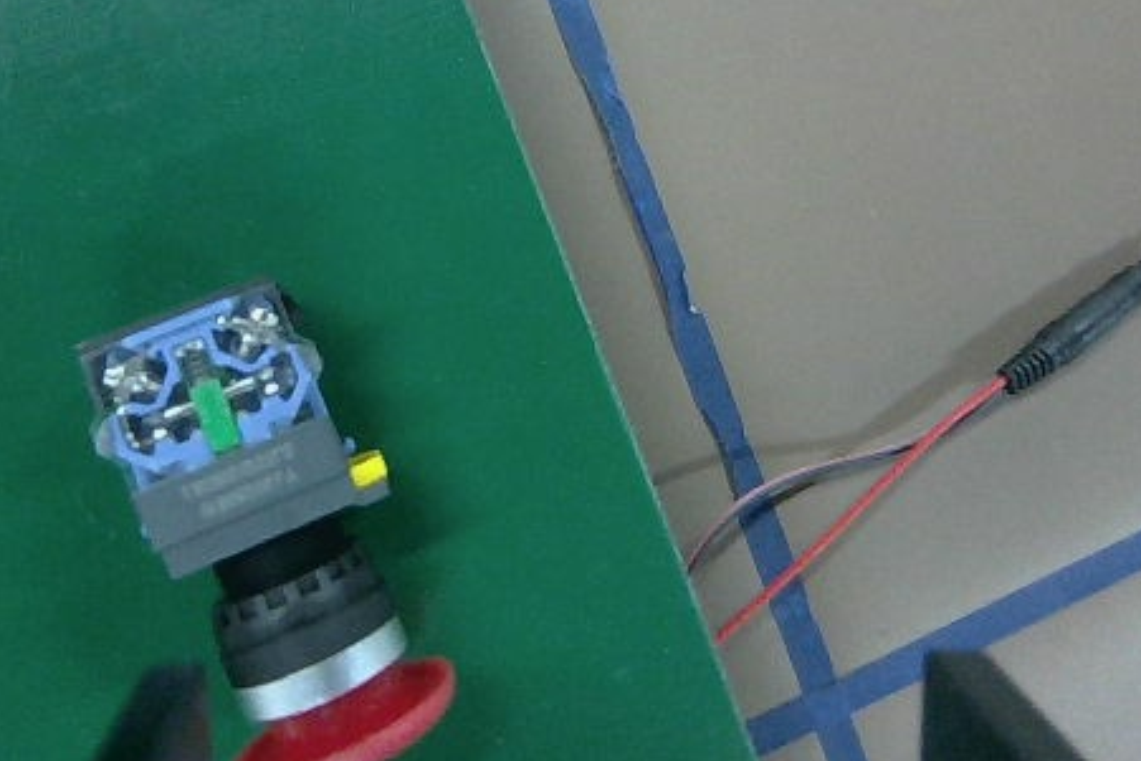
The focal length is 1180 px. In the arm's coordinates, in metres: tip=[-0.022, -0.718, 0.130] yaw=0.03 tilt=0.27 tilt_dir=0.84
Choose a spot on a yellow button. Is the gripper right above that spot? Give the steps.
Yellow button: at (368, 468)
Spot straight below the gripper: (480, 603)
Gap right in the image ≈ -0.022 m
Gap up in the image ≈ 0.027 m
Image right, in the arm's axes = (cos(yaw), sin(yaw)) = (cos(0.03), sin(0.03)) = (1.000, 0.030)
Image up, in the arm's axes = (-sin(yaw), cos(yaw)) = (-0.030, 1.000)
Move = gap right × image right + gap up × image up = -0.022 × (1.000, 0.030) + 0.027 × (-0.030, 1.000) = (-0.023, 0.026) m
Target = tip + move = (-0.022, -0.718) + (-0.023, 0.026) = (-0.045, -0.692) m
Distance to move = √((-0.023)² + 0.026²) = 0.035 m
Lined up (within 0.02 m)? 0.035 ≥ 0.02, so no
